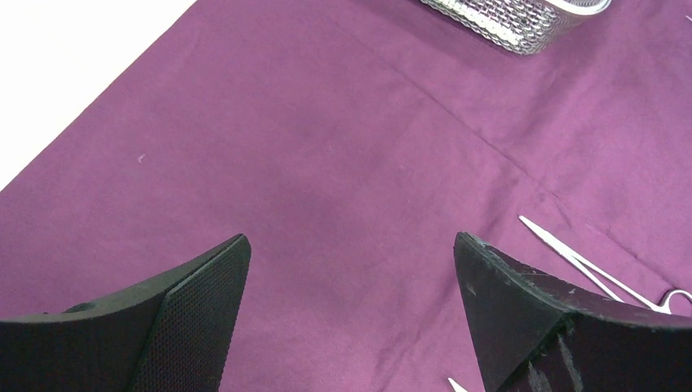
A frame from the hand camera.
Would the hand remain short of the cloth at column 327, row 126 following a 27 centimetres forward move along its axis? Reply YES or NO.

NO.

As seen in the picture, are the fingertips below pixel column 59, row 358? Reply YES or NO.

NO.

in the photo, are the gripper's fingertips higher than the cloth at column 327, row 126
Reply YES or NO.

NO.

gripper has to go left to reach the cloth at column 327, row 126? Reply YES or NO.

YES.

